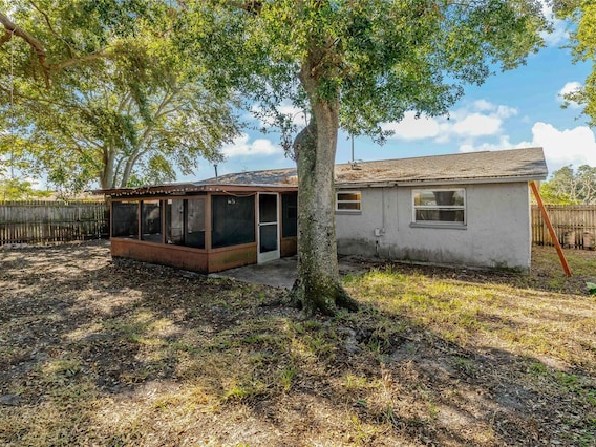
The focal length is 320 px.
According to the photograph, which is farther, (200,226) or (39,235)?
(39,235)

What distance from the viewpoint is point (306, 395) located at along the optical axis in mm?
3082

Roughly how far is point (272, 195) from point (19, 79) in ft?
33.4

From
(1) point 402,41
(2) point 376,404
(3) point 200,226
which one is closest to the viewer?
(2) point 376,404

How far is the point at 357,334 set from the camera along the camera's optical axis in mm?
4406

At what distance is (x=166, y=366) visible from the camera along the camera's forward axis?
3653 mm

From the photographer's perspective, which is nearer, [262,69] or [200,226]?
[262,69]

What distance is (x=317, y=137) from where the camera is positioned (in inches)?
208

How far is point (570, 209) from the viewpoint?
12.1 metres

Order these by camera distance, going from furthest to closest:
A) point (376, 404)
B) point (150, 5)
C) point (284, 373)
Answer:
point (150, 5) → point (284, 373) → point (376, 404)

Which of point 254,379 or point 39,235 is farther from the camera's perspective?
point 39,235

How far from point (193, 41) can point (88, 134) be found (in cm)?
967

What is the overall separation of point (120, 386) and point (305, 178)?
12.0ft

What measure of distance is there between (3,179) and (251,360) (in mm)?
20786

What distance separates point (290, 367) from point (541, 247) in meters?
12.6

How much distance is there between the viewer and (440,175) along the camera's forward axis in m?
9.00

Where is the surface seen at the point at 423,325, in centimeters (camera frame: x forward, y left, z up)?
(470, -183, -150)

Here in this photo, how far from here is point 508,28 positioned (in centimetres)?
523

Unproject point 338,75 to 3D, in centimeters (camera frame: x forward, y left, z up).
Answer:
(493, -62, 228)

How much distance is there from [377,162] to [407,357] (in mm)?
10711

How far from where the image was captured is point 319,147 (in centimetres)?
523

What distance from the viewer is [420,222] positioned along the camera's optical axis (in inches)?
370

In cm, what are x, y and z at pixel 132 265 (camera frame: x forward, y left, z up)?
(943, 484, -125)
